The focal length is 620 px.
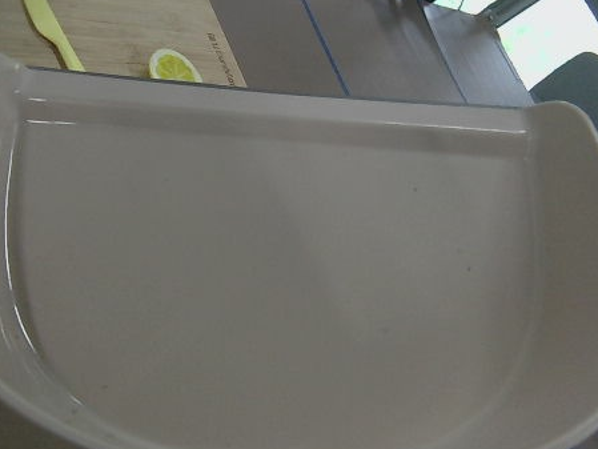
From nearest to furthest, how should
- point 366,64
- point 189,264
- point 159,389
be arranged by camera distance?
point 159,389
point 189,264
point 366,64

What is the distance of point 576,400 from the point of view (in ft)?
0.69

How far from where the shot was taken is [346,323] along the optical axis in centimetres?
23.9

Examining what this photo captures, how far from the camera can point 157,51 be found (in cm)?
57.2

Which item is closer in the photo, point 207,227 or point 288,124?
point 207,227

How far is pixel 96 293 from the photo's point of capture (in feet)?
0.73

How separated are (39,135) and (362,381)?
0.16 meters

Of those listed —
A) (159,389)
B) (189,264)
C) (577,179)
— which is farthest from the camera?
(577,179)

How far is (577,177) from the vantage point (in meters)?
0.26

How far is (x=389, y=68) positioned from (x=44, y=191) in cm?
84.4

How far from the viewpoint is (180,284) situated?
0.761 ft

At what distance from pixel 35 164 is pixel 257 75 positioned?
52.2 centimetres

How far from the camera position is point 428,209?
0.871 feet

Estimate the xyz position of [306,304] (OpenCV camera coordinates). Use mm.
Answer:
(3, 30, 238)

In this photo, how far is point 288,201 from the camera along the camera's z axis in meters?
0.25

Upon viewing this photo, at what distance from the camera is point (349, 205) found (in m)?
0.26

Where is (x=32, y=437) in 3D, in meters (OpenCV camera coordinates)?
(-0.170, 0.136, 0.392)

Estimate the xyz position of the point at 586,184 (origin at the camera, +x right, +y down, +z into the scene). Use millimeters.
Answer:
(117, -16, 258)

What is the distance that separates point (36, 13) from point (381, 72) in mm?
591

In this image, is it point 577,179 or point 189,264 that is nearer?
point 189,264

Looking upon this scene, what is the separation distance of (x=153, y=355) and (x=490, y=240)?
0.15 meters

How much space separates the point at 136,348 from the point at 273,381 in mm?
50

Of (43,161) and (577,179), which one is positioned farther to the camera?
(577,179)
